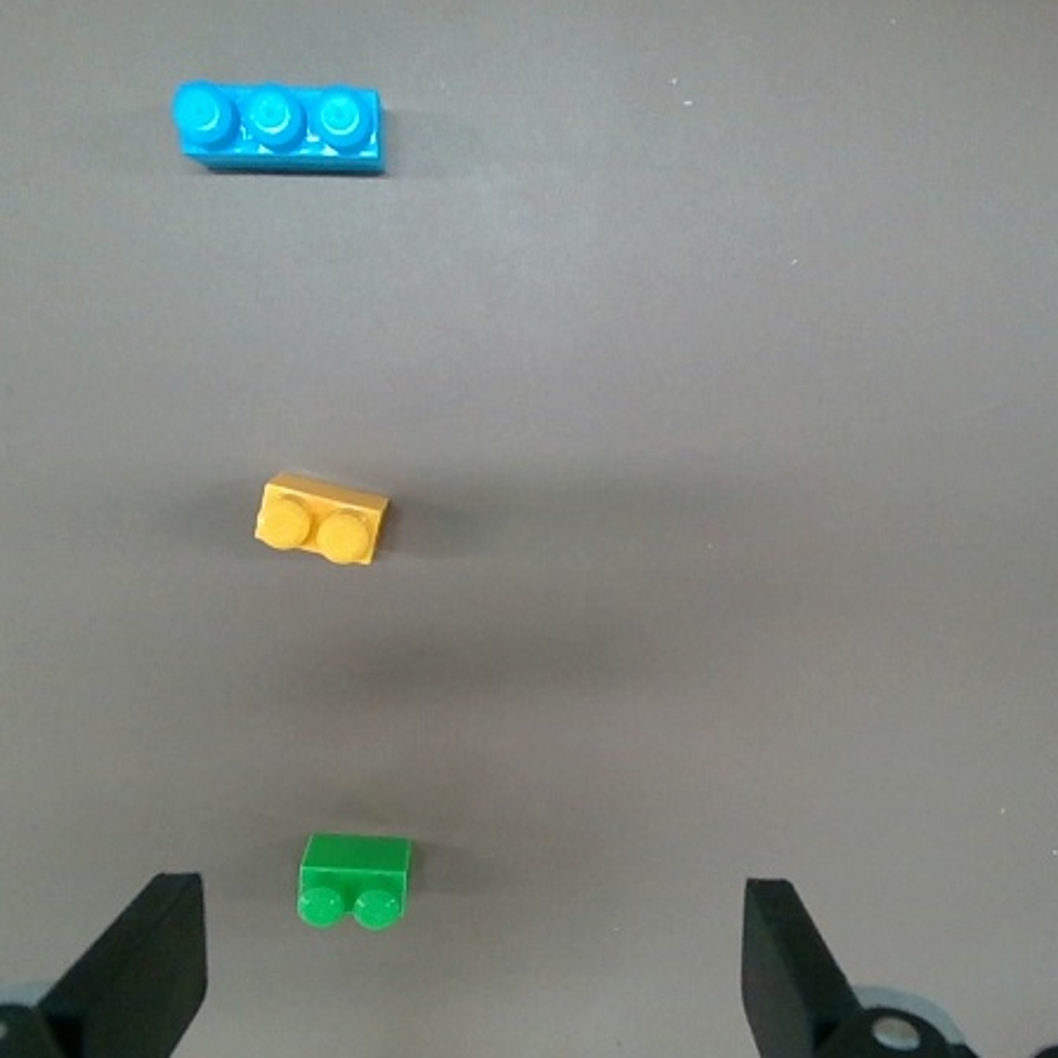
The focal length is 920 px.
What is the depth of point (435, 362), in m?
0.507
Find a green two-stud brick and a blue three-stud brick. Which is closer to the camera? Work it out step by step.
Green two-stud brick: pixel (357, 879), depth ≈ 53.6 cm
Blue three-stud brick: pixel (275, 123), depth ≈ 43.1 cm
Compare the depths: 43.1 < 53.6
Closer to the camera: blue three-stud brick
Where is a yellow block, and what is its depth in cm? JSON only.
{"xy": [322, 520], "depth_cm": 48.2}
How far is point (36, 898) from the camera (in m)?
0.570
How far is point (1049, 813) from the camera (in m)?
0.604
